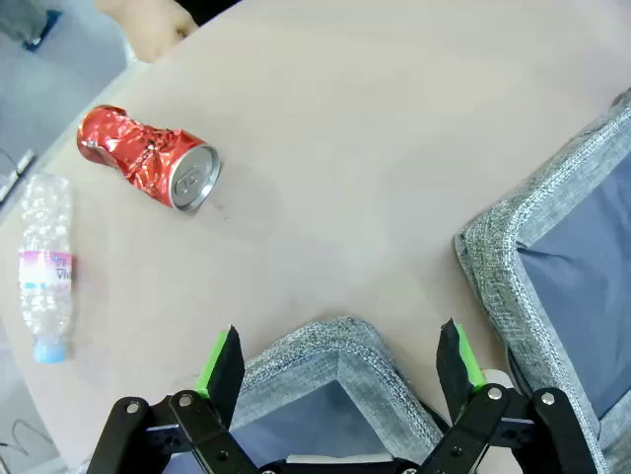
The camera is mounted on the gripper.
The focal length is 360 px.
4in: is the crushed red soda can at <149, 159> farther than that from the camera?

yes

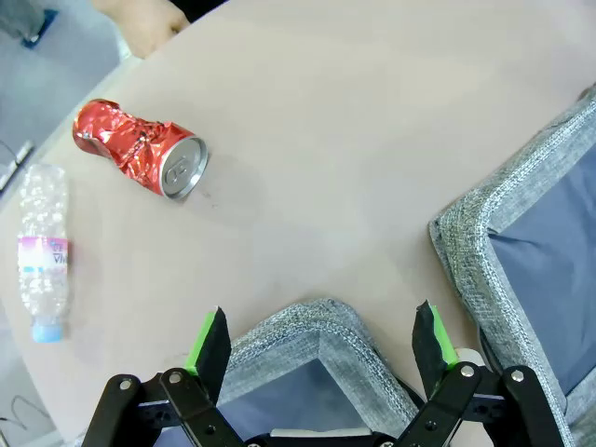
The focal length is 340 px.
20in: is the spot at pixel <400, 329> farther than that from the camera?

no

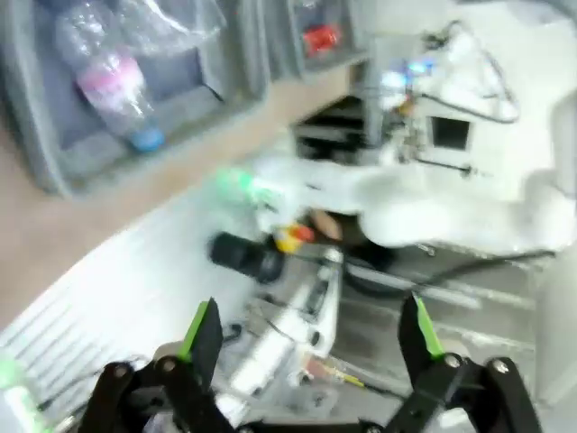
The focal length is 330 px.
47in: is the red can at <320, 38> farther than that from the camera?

no

